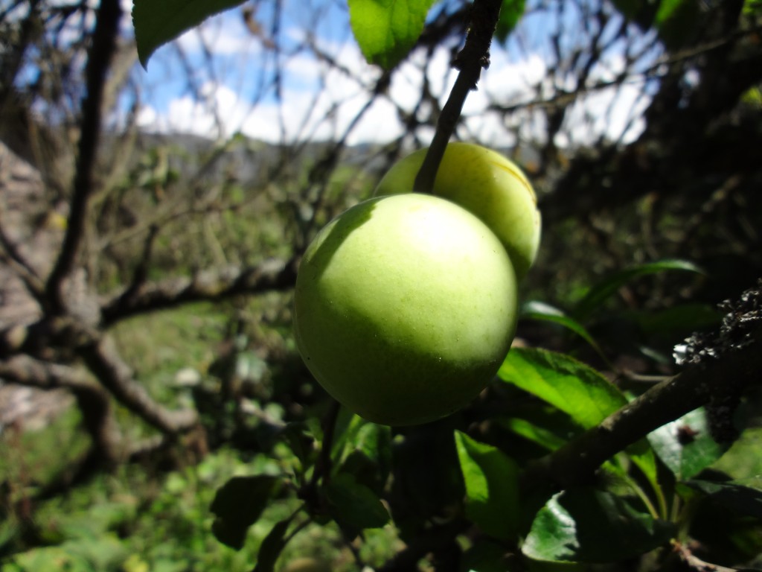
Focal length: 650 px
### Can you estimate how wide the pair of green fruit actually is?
approx. 4.9 cm

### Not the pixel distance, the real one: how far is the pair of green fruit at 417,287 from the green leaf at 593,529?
approx. 7.6 cm

